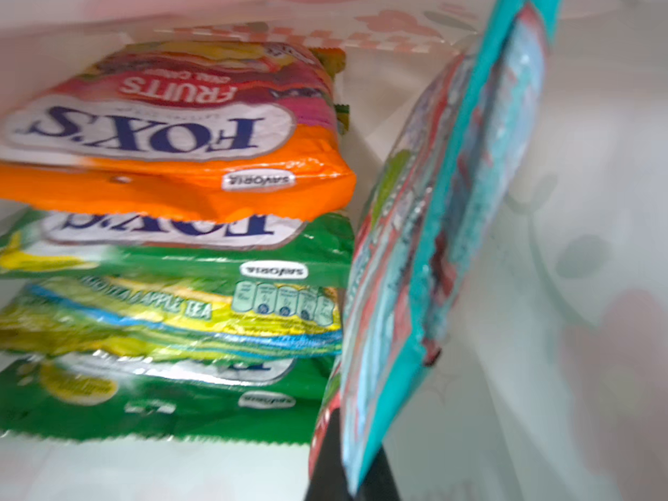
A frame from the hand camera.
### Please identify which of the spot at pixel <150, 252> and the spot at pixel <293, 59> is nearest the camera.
The spot at pixel <150, 252>.

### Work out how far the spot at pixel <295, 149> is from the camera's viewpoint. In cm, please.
14.6 centimetres.

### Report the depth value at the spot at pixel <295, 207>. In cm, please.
14.9 centimetres.

